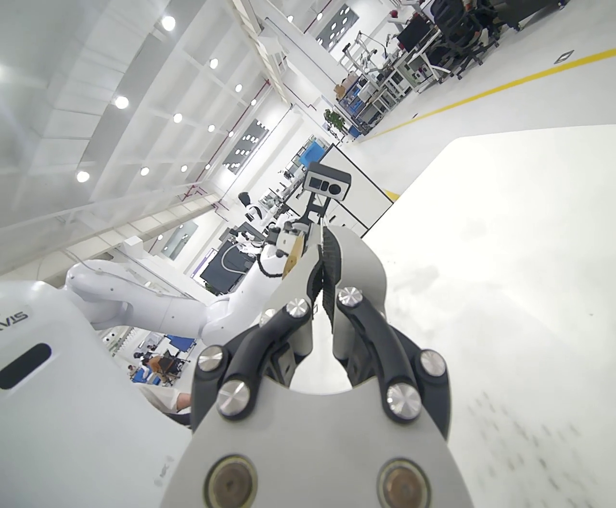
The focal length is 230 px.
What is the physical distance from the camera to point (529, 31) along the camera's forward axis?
7.024 feet

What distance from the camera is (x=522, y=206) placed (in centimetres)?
30.6

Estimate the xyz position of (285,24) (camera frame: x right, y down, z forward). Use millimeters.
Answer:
(-432, -3939, 3964)

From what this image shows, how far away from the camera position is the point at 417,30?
3.246 meters

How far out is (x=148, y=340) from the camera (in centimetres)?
443.6

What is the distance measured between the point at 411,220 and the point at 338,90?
4977 mm

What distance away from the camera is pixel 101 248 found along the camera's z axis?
3.920m

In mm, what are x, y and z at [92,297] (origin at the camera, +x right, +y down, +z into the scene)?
(-438, 111, 435)

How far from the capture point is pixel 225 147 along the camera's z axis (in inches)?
229.47

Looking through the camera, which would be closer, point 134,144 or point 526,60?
point 526,60

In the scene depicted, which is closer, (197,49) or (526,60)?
(526,60)

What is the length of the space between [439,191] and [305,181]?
0.350 meters

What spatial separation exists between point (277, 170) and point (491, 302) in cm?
610.9

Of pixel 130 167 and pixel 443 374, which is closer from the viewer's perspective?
pixel 443 374

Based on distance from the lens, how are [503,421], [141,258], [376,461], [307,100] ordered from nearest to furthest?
1. [376,461]
2. [503,421]
3. [141,258]
4. [307,100]

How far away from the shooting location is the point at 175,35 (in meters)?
2.818

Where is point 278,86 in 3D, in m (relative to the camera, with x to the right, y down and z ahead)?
(-0.717, -3.614, 5.262)

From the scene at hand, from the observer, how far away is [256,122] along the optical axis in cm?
577.7

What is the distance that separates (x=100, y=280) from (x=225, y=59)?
4.972 m

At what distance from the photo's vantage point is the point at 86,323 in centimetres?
35.6

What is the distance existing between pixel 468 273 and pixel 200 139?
601.0 centimetres

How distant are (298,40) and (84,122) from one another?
12.309 feet

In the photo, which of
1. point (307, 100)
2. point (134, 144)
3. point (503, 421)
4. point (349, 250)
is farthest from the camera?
point (307, 100)
